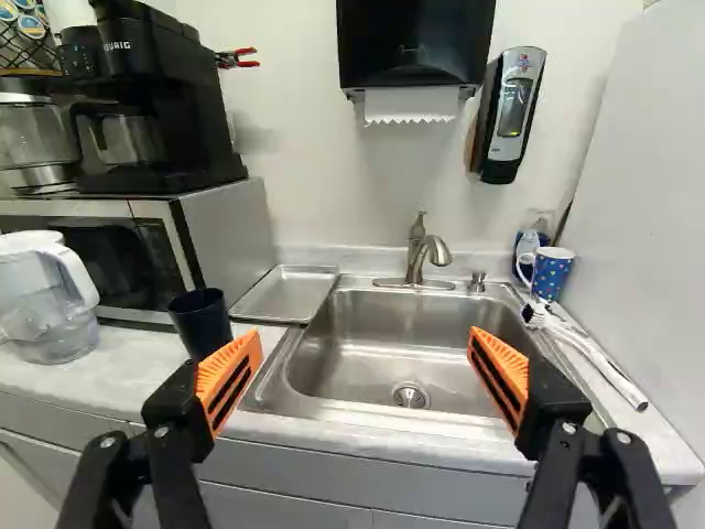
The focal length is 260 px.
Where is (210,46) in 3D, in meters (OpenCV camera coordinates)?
(-0.390, -0.594, 0.662)

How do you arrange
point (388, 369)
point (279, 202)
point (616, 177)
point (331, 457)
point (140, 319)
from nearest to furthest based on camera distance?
1. point (331, 457)
2. point (616, 177)
3. point (140, 319)
4. point (388, 369)
5. point (279, 202)

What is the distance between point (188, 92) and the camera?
498 millimetres

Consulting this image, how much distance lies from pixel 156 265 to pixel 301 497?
51.4cm

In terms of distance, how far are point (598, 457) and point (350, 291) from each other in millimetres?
670

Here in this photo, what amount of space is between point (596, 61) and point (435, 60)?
1.386 feet

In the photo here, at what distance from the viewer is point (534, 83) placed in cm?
52.8

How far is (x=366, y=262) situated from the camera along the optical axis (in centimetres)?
85.5

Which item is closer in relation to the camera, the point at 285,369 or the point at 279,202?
the point at 285,369

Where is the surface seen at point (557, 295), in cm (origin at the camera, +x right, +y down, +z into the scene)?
(51.2, 5.2, 67.5)

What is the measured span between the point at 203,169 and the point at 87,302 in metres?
0.334

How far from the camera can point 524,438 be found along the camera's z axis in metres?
0.116

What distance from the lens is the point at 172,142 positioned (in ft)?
1.763

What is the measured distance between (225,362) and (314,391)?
53.9 cm

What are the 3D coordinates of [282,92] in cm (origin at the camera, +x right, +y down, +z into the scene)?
(-21.0, -49.1, 69.2)

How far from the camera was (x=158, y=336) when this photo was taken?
0.577 meters

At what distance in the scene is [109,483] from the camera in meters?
0.087

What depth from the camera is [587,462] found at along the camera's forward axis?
99 mm

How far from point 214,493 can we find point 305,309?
0.394 m

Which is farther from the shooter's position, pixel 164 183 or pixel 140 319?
pixel 140 319

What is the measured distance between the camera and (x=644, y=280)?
44.2 cm

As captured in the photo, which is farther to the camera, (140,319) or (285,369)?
(140,319)

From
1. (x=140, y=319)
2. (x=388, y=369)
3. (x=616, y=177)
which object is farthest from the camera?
(x=388, y=369)
